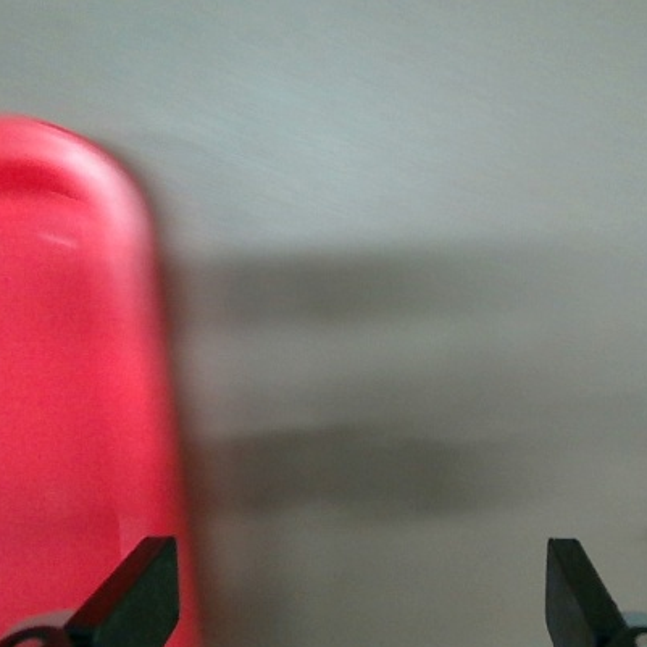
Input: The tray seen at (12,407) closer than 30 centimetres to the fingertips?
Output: Yes
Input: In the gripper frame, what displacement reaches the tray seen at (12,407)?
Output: Left: 14.0 centimetres; up: 2.0 centimetres; forward: 7.6 centimetres
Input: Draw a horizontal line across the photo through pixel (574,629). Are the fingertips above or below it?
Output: Above
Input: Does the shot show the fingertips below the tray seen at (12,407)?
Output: Yes
